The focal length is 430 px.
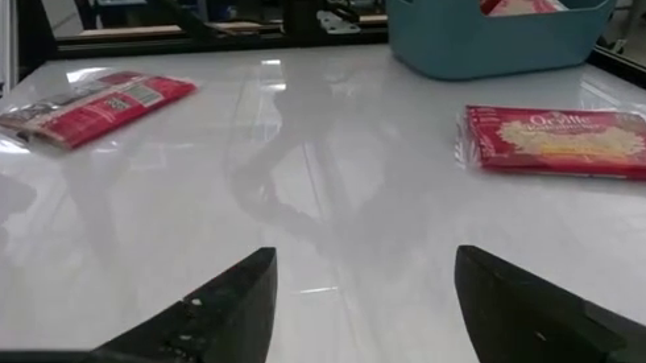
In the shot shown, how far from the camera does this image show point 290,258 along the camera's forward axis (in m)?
0.256

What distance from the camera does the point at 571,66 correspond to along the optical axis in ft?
1.778

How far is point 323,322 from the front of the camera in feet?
0.709

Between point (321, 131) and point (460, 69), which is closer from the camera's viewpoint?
point (321, 131)

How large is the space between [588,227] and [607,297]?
6.2 centimetres

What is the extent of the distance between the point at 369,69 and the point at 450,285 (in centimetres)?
36.2

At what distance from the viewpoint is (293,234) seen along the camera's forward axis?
0.274 metres

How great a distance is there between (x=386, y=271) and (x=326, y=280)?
0.036m

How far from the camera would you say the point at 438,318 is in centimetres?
21.7

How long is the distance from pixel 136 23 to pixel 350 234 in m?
2.645

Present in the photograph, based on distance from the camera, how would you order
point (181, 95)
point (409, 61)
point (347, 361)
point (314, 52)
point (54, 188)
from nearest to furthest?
1. point (347, 361)
2. point (54, 188)
3. point (181, 95)
4. point (409, 61)
5. point (314, 52)

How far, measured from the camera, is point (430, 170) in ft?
1.107

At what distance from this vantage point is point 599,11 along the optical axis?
1.606 feet

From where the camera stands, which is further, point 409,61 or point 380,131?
point 409,61

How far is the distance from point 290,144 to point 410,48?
23.0 centimetres

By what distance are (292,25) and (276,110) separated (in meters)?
0.237

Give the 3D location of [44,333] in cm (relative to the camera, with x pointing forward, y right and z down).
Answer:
(21.0, -14.0, 7.6)

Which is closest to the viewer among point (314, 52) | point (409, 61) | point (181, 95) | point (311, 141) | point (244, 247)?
point (244, 247)

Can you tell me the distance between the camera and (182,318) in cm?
6.6

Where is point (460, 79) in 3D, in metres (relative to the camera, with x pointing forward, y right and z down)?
(0.501, 0.161, -0.119)

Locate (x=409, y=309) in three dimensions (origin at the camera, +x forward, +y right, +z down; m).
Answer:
(0.223, 0.045, 0.067)

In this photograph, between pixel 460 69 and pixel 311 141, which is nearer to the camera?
pixel 311 141

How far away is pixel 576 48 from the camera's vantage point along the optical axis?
0.515m
